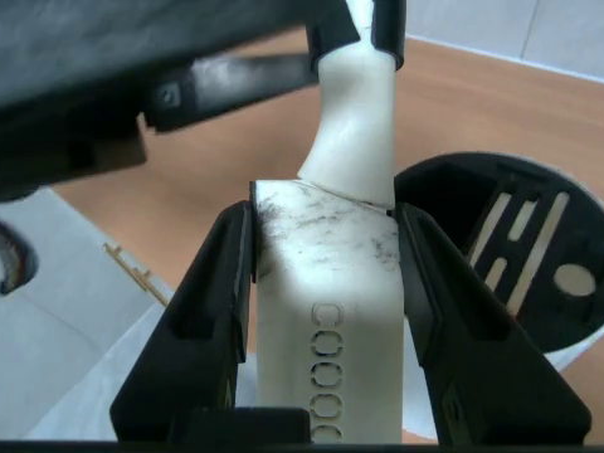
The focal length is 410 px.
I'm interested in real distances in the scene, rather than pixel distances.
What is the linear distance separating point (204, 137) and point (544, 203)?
1.823 feet

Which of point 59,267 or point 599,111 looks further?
point 59,267

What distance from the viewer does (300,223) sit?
13.7 centimetres

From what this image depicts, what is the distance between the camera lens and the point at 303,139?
655 millimetres

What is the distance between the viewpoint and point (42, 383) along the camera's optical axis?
46.55 inches

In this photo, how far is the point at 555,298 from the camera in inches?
9.22

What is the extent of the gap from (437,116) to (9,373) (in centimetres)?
123.5

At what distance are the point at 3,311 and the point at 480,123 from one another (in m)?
1.148

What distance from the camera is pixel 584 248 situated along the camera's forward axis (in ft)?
0.805

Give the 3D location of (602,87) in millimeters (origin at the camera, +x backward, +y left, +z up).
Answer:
(-611, -443, 206)

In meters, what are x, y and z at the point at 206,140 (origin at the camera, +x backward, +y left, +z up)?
(-0.691, 0.162, 0.146)

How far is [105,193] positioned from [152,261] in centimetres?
18.4

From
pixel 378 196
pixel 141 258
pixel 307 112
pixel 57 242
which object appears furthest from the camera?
pixel 57 242

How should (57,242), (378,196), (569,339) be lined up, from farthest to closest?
(57,242) > (569,339) > (378,196)

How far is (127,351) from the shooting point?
135.2 cm

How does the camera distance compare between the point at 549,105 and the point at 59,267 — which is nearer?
the point at 549,105

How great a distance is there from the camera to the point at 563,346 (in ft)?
0.721

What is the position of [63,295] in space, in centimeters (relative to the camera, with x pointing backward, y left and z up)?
(-111.8, 66.2, -19.0)

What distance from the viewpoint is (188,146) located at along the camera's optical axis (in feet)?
2.257

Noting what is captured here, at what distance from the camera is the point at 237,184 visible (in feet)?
2.002

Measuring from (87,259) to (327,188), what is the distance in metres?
1.164

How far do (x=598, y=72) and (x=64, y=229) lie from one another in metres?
1.153
